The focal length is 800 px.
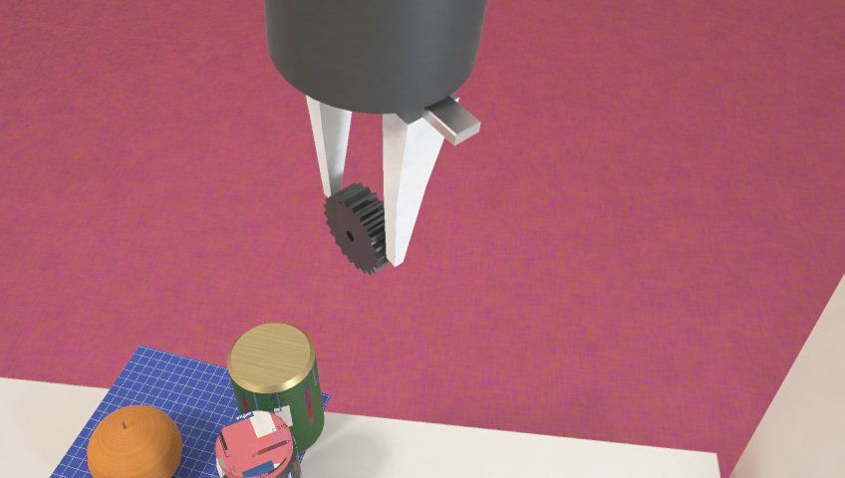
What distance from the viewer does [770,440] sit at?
26.96 inches

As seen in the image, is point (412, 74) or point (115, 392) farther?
point (115, 392)

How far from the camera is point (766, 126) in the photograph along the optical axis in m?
2.198

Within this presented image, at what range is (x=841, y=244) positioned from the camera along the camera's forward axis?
6.163ft

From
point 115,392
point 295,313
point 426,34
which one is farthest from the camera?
point 295,313

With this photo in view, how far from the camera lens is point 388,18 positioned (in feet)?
0.858

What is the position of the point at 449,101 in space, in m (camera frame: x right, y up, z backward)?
(0.010, 0.053, -0.307)

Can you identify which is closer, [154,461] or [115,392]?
[154,461]

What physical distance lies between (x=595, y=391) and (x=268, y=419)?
108.2cm

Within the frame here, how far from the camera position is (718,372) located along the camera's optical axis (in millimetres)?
1615

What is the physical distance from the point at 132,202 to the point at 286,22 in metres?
1.801

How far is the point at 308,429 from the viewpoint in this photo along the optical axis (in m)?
0.711

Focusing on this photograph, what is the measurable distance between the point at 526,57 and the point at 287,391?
194.9cm

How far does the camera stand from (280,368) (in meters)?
0.662

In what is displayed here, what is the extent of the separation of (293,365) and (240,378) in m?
0.044

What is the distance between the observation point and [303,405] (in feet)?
2.239

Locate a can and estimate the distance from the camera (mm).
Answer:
(279, 378), 655 mm

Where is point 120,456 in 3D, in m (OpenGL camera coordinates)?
(-0.247, -0.177, -0.653)
